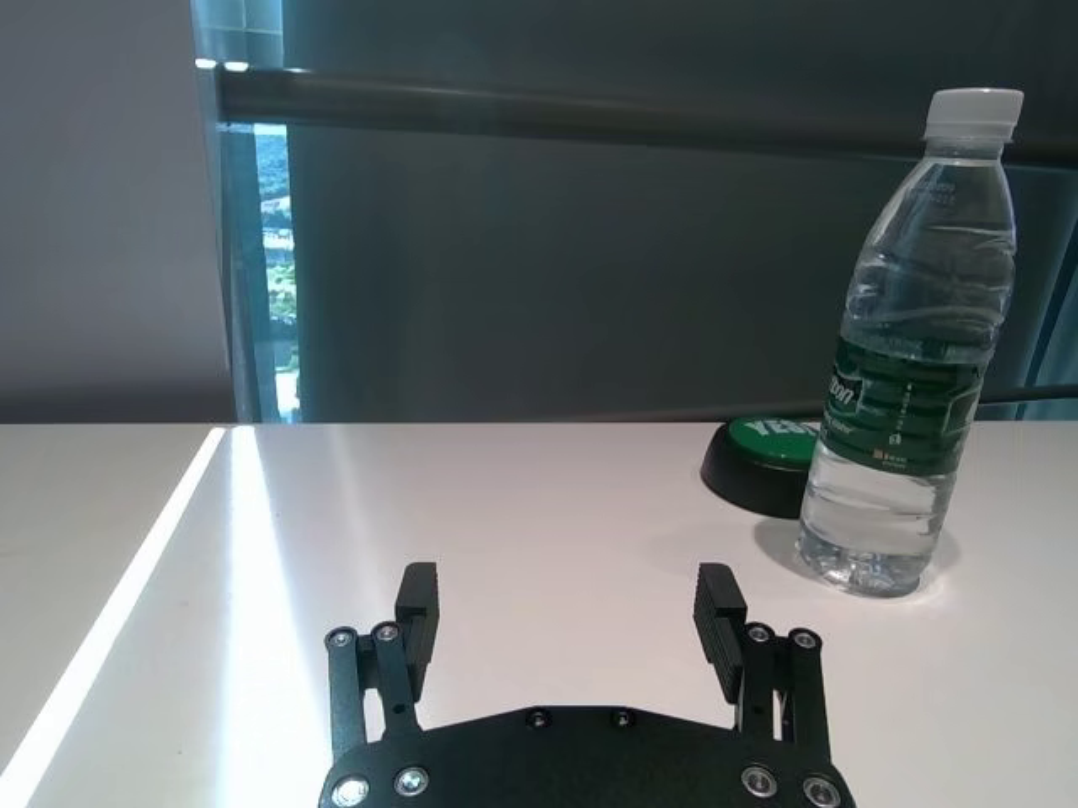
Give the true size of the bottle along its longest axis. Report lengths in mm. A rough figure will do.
217 mm
